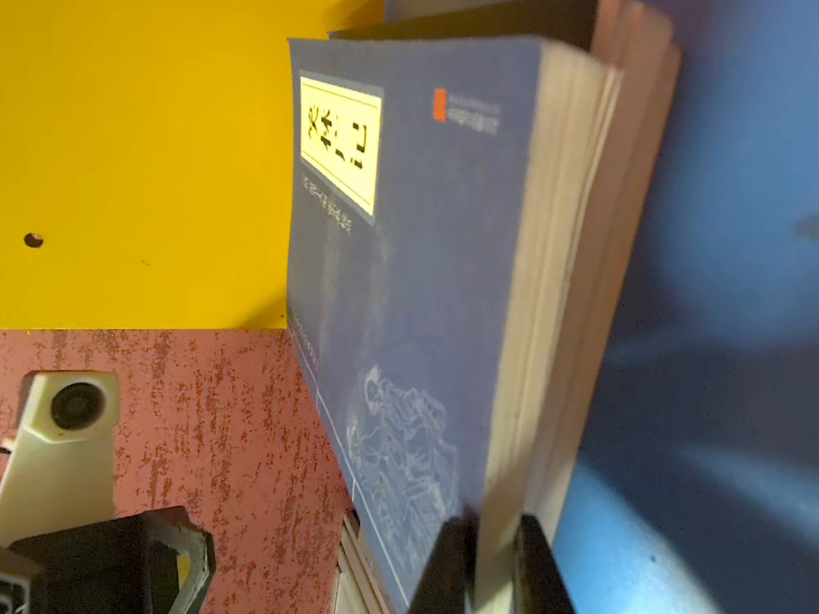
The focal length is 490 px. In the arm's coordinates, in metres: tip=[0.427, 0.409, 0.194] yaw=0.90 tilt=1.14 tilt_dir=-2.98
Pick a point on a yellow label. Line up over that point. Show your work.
Yellow label: pixel (340, 127)
Spot straight below the gripper: (592, 523)
Gap right in the image ≈ -0.069 m
Gap up in the image ≈ 0.109 m
Image right, in the arm's axes = (cos(yaw), sin(yaw)) = (cos(0.90), sin(0.90)) = (0.622, 0.783)
Image up, in the arm's axes = (-sin(yaw), cos(yaw)) = (-0.783, 0.622)
Move = gap right × image right + gap up × image up = -0.069 × (0.622, 0.783) + 0.109 × (-0.783, 0.622) = (-0.128, 0.014) m
New position = tip + move = (0.427, 0.409) + (-0.128, 0.014) = (0.299, 0.423) m
Distance to move = √((-0.128)² + 0.014²) = 0.129 m
Lined up before the move (within 0.02 m)? 0.129 ≥ 0.02, so no
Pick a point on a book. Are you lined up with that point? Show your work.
Book: pixel (479, 124)
Spot straight below the gripper: (592, 523)
Gap right in the image ≈ 0.020 m (measured parallel to the ground, though from here the point appears left of the landing spot)
Gap up in the image ≈ 0.071 m
Image right, in the arm's axes = (cos(yaw), sin(yaw)) = (cos(0.90), sin(0.90)) = (0.622, 0.783)
Image up, in the arm's axes = (-sin(yaw), cos(yaw)) = (-0.783, 0.622)
Move = gap right × image right + gap up × image up = 0.020 × (0.622, 0.783) + 0.071 × (-0.783, 0.622) = (-0.043, 0.060) m
New position = tip + move = (0.427, 0.409) + (-0.043, 0.060) = (0.384, 0.469) m
Distance to move = √((-0.043)² + 0.060²) = 0.074 m
Lined up (within 0.02 m)? 0.074 ≥ 0.02, so no
